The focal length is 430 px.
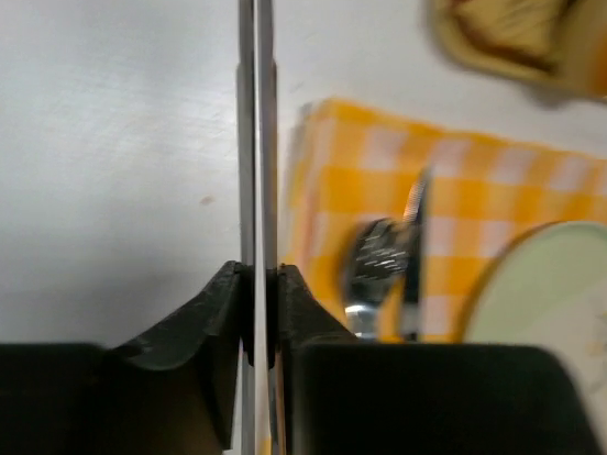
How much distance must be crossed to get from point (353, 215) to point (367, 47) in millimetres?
112

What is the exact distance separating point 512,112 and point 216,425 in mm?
344

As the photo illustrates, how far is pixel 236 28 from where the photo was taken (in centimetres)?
24.8

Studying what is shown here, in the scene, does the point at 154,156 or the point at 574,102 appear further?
the point at 574,102

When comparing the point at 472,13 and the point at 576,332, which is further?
the point at 576,332

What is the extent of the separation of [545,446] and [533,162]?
36.0 cm

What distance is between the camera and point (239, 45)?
0.249 metres

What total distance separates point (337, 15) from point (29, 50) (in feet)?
0.589

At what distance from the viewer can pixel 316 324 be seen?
91 millimetres

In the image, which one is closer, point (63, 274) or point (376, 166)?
point (63, 274)

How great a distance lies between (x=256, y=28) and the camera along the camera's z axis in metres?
0.252

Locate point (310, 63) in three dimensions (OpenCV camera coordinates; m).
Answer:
(0.004, -0.103, 0.269)

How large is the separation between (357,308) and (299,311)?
18.0 cm

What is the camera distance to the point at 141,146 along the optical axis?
228 mm

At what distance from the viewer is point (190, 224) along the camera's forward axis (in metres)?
0.241

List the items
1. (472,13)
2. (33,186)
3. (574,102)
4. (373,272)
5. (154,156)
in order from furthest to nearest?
(574,102)
(472,13)
(373,272)
(154,156)
(33,186)

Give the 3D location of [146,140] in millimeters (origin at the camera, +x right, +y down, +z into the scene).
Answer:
(-85, -47, 229)

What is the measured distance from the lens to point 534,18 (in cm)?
30.5

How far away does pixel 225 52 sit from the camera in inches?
9.68

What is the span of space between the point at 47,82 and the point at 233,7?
0.364ft

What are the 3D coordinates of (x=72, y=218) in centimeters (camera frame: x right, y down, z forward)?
(-11.9, -0.5, 21.5)

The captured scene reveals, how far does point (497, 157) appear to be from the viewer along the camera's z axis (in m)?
0.328

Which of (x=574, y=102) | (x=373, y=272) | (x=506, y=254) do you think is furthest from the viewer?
(x=574, y=102)
